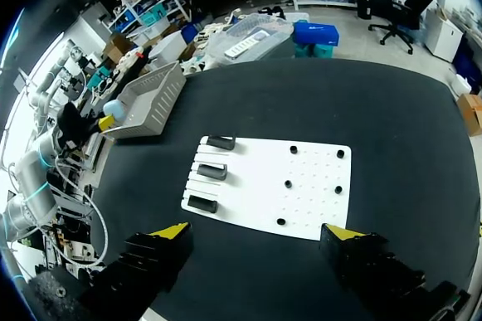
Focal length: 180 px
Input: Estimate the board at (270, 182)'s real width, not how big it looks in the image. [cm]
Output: 16 cm wide.
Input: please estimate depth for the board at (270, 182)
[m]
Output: The board at (270, 182) sits about 0.29 m away.
